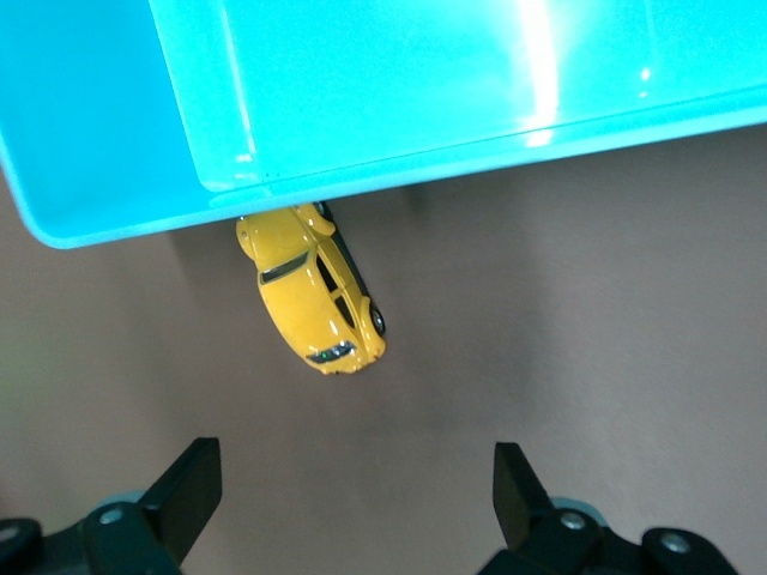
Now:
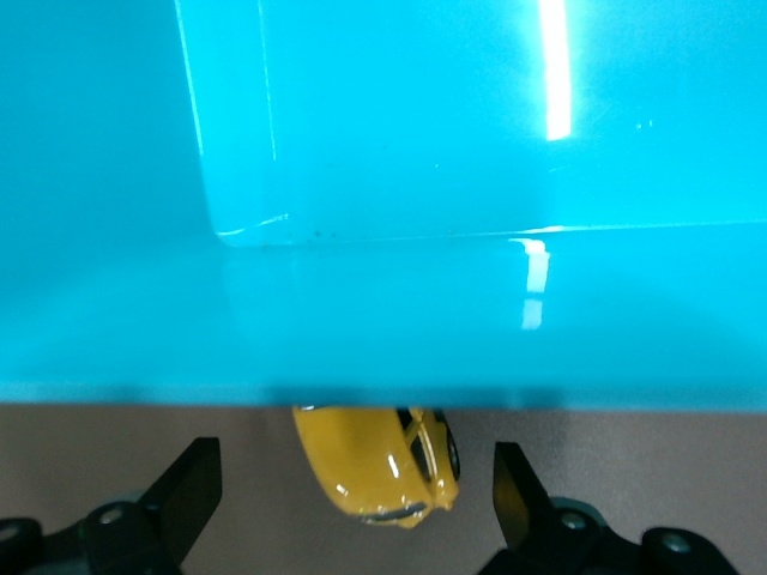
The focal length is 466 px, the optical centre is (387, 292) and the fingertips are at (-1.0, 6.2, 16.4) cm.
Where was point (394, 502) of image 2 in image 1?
[331, 342]
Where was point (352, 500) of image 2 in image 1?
[301, 344]
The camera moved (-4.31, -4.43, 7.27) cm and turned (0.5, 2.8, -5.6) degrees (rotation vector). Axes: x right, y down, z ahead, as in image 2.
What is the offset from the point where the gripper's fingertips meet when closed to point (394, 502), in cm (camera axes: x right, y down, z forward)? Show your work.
Same point in image 1: (331, 342)
Lens distortion: small
Without the rotation = (331, 342) rotated by (-0.5, -2.8, 5.6) degrees = (303, 340)
Disparity in y = 340 − 502 = -162 px
Pixels from centre = 340 − 292 = 48 px
Depth = (focal length × move down − pixels from centre × move ahead) / disparity = (466 × (-4.43) − 48 × 7.27) / (-162) = (-2064.38 − 348.96) / (-162) = -2413.34 / (-162) = 14.9 cm
Right of the camera = (x − centre x) × depth / focal length = (394 − 387) × 14.9 / 466 = 0.2 cm
Down from the camera = (y − centre y) × depth / focal length = (502 − 292) × 14.9 / 466 = 6.7 cm
Offset = (right, down, depth) − fingertips = (0.2, 6.7, 14.9) − (-1.0, 6.2, 16.4) = (1.2, 0.5, -1.5) cm
Would closing now pinch that exact spot? yes
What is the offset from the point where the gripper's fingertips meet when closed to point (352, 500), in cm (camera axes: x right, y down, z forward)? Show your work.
Same point in image 1: (301, 344)
Lens distortion: small
Without the rotation = (301, 344) rotated by (-0.5, -2.8, 5.6) degrees = (272, 339)
Disparity in y = 339 − 500 = -161 px
Pixels from centre = 339 − 292 = 47 px
Depth = (focal length × move down − pixels from centre × move ahead) / disparity = (466 × (-4.43) − 47 × 7.27) / (-161) = (-2064.38 − 341.69) / (-161) = -2406.07 / (-161) = 14.9 cm
Right of the camera = (x − centre x) × depth / focal length = (352 − 387) × 14.9 / 466 = -1.1 cm
Down from the camera = (y − centre y) × depth / focal length = (500 − 292) × 14.9 / 466 = 6.7 cm
Offset = (right, down, depth) − fingertips = (-1.1, 6.7, 14.9) − (-1.0, 6.2, 16.4) = (-0.1, 0.5, -1.5) cm
Would closing now pinch that exact spot? yes
